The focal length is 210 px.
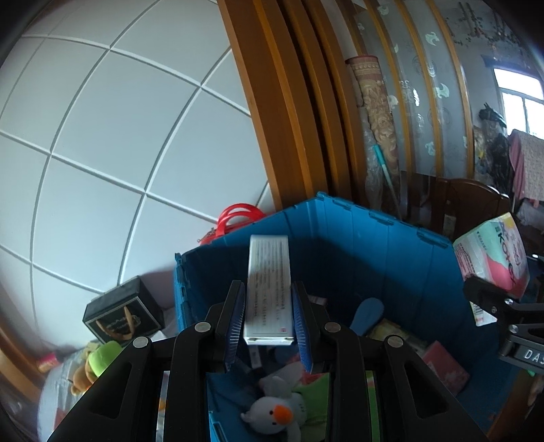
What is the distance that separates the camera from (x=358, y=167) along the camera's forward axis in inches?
34.39

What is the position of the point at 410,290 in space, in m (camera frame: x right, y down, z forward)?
(0.279, 0.114, 0.328)

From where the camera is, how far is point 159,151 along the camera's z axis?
59.7 cm

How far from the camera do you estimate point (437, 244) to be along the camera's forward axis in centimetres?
25.5

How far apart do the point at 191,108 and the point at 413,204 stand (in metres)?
1.390

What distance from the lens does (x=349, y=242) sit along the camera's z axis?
1.562 ft

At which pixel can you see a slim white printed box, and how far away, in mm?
(269,289), 112 mm

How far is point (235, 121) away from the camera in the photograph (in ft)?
2.272

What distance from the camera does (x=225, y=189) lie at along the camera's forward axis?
756 mm

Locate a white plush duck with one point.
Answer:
[272, 413]

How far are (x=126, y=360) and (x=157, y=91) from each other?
77.5 cm

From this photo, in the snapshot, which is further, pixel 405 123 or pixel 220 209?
pixel 405 123

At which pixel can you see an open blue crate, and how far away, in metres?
[391, 245], 0.354 metres

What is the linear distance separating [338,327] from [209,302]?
1.354 ft

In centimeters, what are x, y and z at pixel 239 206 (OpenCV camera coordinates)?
(-9.1, -8.2, 66.2)

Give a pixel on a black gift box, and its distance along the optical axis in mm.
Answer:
(124, 315), 546 mm

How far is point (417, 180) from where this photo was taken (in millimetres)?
1108

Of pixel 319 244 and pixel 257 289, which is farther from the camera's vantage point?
pixel 319 244

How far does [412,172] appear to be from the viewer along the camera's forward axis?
3.531ft

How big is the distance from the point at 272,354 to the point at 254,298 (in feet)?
1.400

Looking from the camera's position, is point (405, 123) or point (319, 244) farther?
point (405, 123)
